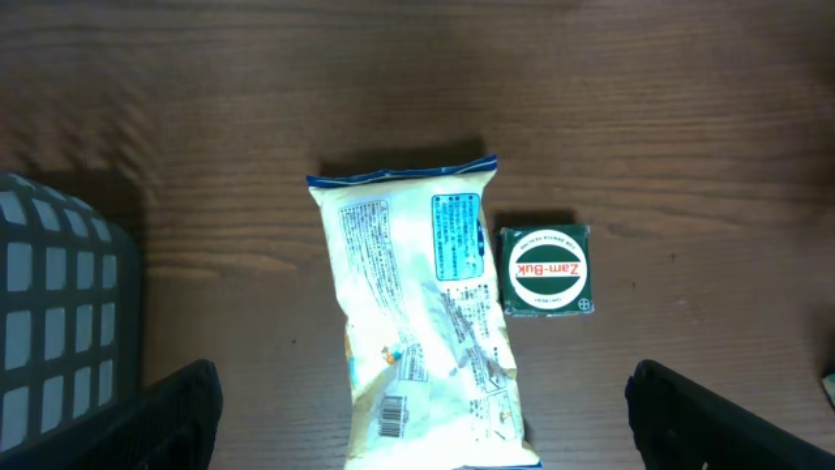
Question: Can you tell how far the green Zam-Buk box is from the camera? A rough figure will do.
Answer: Looks like 0.30 m.

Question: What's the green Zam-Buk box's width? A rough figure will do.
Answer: It measures about 0.06 m.

